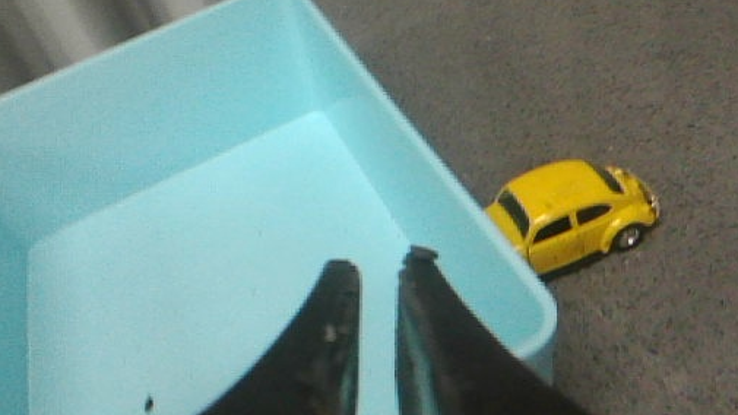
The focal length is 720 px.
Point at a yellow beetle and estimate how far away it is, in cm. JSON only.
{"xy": [564, 212], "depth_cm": 34.4}
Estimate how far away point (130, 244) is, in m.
0.45
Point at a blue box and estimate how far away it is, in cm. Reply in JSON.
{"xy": [123, 224], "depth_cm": 46.9}
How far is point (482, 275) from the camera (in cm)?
28.0
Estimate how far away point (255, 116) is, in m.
0.49
